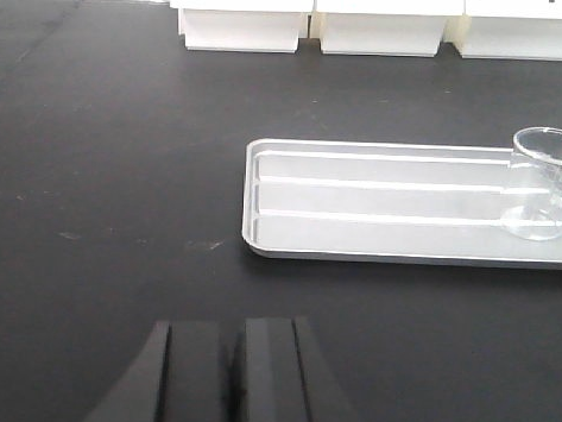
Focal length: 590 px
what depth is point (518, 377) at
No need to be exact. 12 in
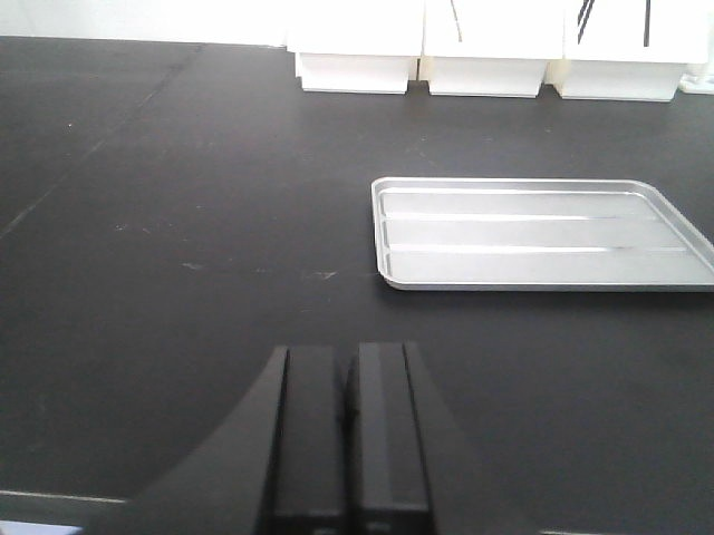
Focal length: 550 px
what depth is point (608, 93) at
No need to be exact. 26 in
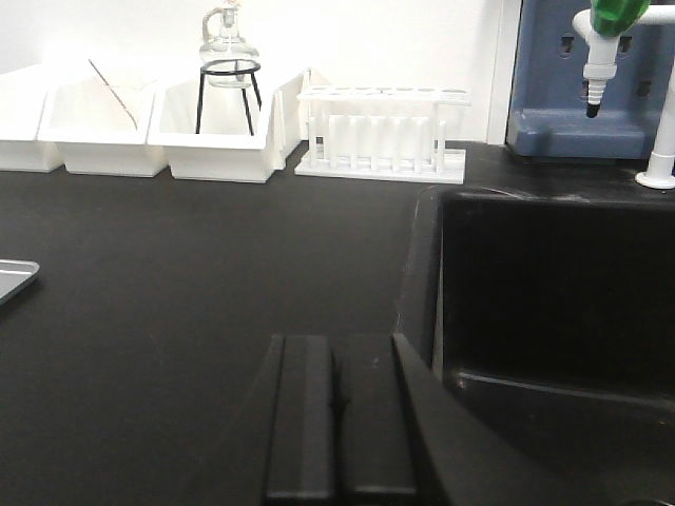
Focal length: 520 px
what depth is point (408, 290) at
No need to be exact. 17 in
